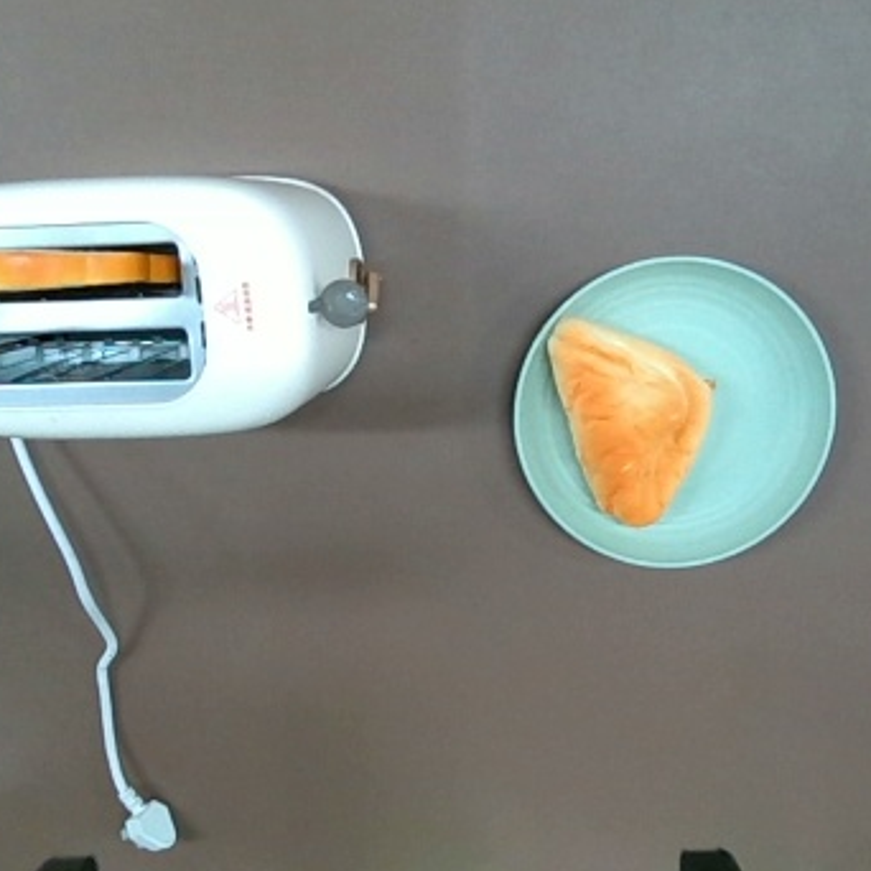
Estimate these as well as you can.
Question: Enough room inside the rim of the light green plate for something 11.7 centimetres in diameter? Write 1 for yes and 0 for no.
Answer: 1

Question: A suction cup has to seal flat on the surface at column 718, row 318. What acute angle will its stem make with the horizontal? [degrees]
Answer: 85

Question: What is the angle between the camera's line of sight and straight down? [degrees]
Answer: 14

